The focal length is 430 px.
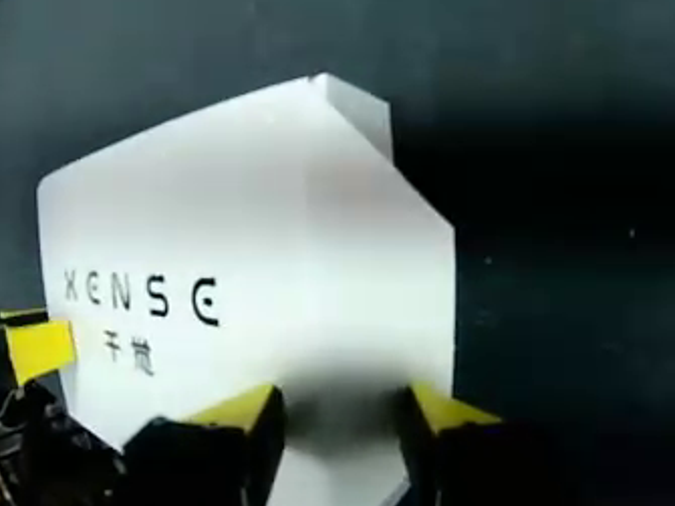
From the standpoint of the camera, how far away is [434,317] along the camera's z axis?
0.126 meters

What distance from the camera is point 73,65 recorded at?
25.5 centimetres

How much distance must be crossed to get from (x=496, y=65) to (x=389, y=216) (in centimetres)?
5.9

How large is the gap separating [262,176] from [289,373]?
5.3 centimetres

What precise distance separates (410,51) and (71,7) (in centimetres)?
31.7

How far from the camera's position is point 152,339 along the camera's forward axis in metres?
0.147

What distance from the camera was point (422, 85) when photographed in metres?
0.128

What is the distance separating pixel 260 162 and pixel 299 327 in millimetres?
45

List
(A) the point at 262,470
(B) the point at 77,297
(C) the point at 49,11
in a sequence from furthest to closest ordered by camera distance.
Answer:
(C) the point at 49,11 > (B) the point at 77,297 > (A) the point at 262,470

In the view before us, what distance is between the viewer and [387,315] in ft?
0.370

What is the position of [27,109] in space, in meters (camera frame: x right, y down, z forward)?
(-0.309, -0.136, 0.319)

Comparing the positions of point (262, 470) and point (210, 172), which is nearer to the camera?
point (262, 470)

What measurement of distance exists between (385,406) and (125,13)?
26.4 centimetres

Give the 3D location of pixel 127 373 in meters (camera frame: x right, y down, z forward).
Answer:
(-0.090, 0.053, 0.161)

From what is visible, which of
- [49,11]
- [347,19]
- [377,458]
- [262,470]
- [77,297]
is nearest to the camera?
[262,470]

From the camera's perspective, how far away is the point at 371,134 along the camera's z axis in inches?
4.92

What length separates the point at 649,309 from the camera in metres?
0.100

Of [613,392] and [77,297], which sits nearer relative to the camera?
[613,392]

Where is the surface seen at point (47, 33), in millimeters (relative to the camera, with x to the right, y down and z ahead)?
(-278, -203, 291)

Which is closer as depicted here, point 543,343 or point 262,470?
point 262,470

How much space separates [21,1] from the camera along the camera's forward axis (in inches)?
14.07

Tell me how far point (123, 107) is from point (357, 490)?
0.750 ft

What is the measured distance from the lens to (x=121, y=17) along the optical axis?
0.708 feet
